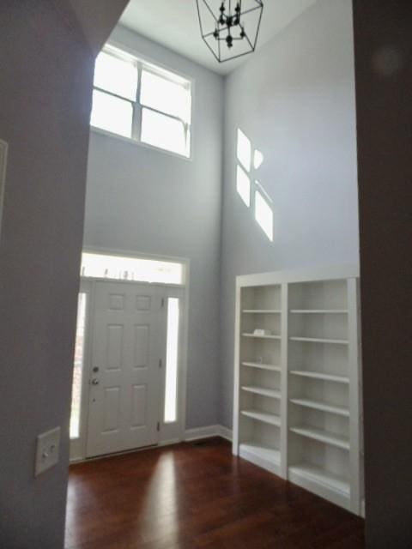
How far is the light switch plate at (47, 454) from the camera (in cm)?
119.8
